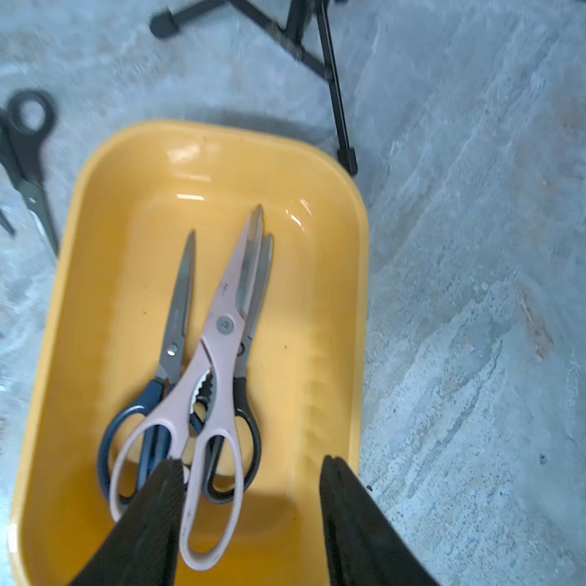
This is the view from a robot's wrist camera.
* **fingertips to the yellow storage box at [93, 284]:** left by 0.091 meters / up by 0.004 meters / forward by 0.110 meters
